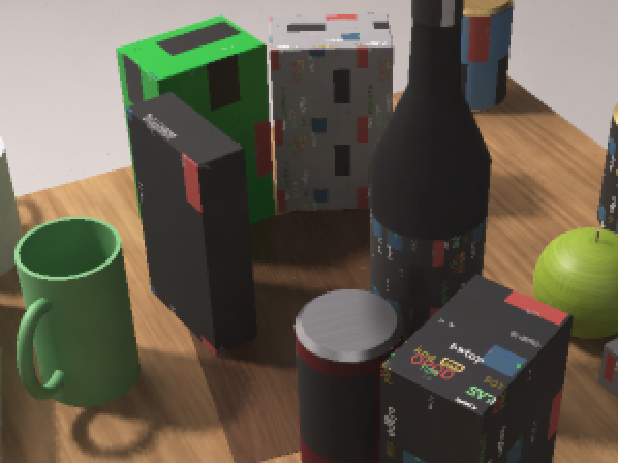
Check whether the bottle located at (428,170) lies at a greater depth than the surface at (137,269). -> No
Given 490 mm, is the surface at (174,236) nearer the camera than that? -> No
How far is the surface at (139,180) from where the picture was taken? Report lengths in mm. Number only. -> 852
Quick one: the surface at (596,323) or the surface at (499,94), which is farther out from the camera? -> surface at (499,94)
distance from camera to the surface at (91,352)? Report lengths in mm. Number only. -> 793
